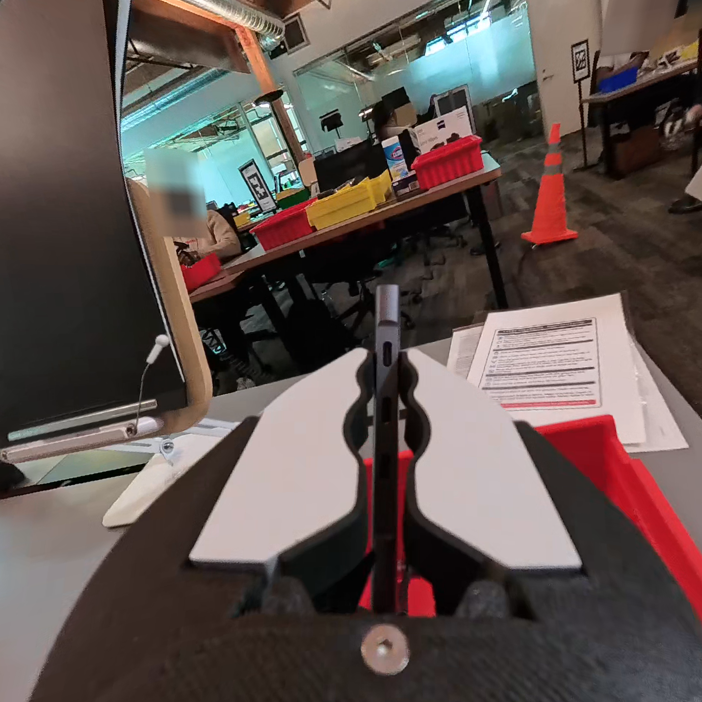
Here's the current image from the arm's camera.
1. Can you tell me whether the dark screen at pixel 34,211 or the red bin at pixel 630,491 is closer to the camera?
The red bin is nearer.
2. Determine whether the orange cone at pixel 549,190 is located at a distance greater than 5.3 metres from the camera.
no
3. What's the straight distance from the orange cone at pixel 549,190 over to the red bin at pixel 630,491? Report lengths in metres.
Around 2.89 metres, point to point.
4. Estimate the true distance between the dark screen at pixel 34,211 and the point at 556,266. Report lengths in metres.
About 2.55 metres, straight-line.
